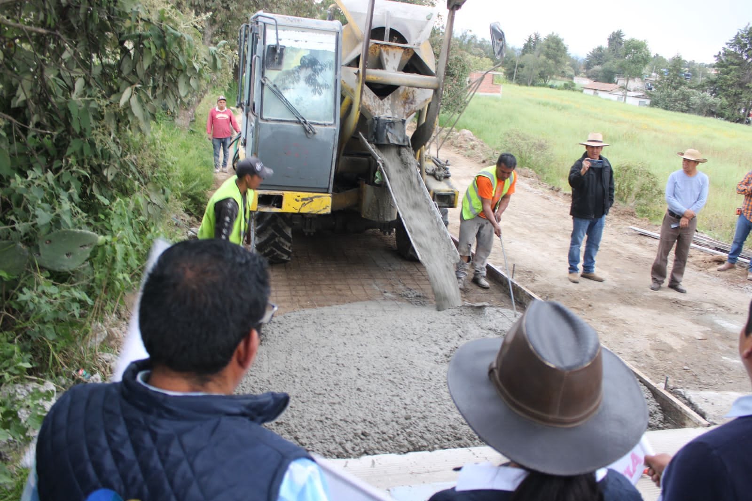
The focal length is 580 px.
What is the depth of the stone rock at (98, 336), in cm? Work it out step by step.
Opposite edges: (100, 322), (92, 347)
Physical size ≈ 16.8 cm
Apparent size = √((100 - 92)² + (347 - 322)²) = 26 px
Depth = focal length · physical size / apparent size = 580 · 16.8 / 26 = 374.8 cm
